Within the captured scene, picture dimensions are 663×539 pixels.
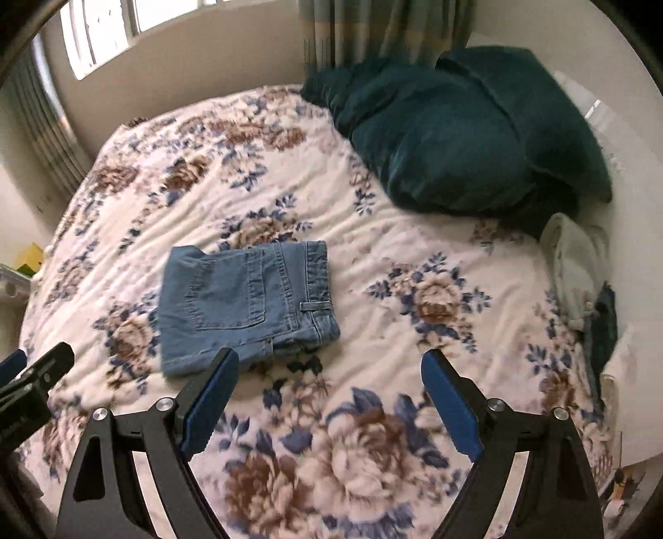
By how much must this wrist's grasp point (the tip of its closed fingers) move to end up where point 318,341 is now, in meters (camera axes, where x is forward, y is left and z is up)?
(0.250, 0.017, -0.056)

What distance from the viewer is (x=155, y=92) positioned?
0.97 m

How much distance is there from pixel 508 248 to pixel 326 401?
1.812 ft

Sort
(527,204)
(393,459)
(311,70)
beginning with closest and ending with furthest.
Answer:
(393,459) < (527,204) < (311,70)

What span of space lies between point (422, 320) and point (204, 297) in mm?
392

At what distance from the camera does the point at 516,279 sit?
48.3cm

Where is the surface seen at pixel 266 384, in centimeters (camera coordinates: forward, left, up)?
(37.2, 9.9, -16.6)

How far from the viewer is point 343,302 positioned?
0.45 m

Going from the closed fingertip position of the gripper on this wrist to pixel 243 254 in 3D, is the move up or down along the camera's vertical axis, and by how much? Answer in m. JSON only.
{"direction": "up", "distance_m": 0.083}

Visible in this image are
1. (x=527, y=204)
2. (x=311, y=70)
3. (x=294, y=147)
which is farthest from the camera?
(x=311, y=70)

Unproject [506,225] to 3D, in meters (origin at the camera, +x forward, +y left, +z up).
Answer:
(0.567, -0.484, 0.149)

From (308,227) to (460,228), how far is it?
0.36 m

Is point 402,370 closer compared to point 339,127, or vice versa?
point 402,370

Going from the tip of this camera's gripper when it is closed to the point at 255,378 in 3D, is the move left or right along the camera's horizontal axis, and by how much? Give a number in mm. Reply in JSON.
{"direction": "left", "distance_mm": 118}

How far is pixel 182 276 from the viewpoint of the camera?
0.43m

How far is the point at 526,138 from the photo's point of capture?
384mm

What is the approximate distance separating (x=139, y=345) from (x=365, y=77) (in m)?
1.07

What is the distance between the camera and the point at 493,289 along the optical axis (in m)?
0.47

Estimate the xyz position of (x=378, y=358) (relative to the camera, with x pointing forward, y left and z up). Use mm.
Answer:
(404, -81, -129)

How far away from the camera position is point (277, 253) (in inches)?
17.82

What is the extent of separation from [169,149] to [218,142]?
8.35 inches

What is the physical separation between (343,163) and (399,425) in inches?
24.55

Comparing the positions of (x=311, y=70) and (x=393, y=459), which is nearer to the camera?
(x=393, y=459)

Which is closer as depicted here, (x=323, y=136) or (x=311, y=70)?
(x=323, y=136)

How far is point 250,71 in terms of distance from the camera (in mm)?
1047

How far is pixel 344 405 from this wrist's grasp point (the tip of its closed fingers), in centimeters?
28.3

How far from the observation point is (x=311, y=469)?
12.16 inches
